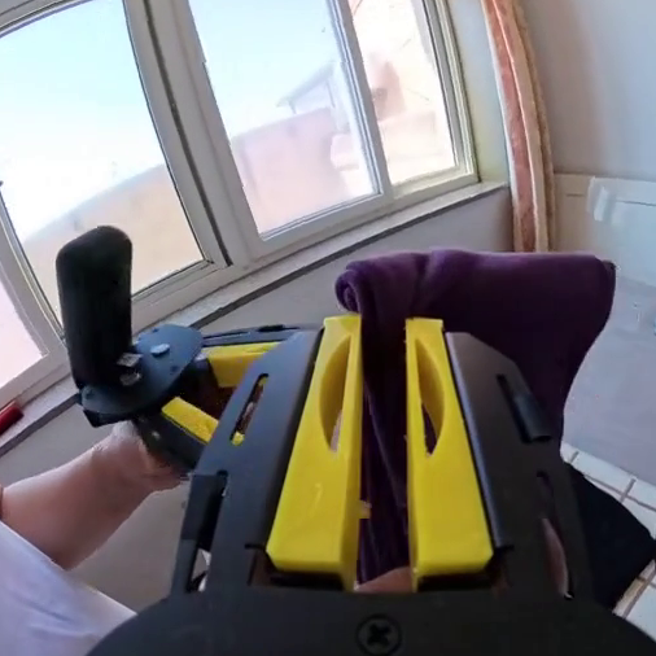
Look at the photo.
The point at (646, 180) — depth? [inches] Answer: 53.7
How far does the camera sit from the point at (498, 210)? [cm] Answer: 184.0
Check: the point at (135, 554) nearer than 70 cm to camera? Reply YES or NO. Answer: NO
